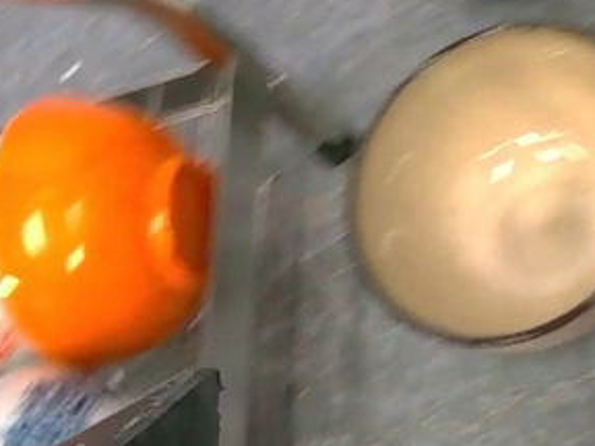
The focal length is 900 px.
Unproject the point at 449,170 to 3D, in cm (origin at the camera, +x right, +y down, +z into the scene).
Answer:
(6.5, -2.2, 37.4)

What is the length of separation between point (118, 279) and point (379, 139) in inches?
4.56

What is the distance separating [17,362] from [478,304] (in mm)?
205

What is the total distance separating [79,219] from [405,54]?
0.20 metres

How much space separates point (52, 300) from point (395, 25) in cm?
22.8

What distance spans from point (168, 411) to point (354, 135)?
347mm

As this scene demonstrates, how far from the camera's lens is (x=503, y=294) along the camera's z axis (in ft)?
1.19

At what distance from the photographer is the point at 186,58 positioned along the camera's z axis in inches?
21.98

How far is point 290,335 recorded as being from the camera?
439 millimetres

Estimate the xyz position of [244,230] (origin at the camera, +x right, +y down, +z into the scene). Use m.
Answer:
(-0.021, 0.004, 0.399)

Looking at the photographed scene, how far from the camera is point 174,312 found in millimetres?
381

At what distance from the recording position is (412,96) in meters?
0.37

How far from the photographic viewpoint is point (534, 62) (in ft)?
1.14

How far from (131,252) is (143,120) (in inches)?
2.43

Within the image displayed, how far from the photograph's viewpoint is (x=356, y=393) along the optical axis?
1.327 ft

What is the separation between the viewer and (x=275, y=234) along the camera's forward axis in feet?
1.54

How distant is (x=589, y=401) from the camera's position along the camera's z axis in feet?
1.11

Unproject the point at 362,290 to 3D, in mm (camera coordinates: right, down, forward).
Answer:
(32, 32, 424)
